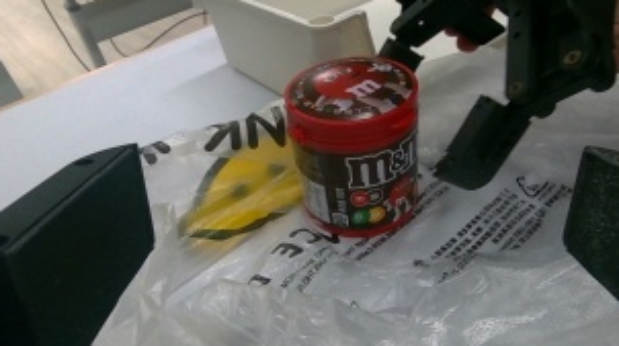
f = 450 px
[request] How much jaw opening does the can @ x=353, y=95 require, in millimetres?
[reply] 58 mm
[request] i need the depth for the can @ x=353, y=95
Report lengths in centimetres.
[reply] 20.3 cm
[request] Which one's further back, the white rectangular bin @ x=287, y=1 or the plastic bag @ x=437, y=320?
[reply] the white rectangular bin
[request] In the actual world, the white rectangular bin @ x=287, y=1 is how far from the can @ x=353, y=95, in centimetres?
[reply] 27.9 cm
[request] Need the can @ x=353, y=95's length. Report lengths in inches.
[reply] 3.6 in
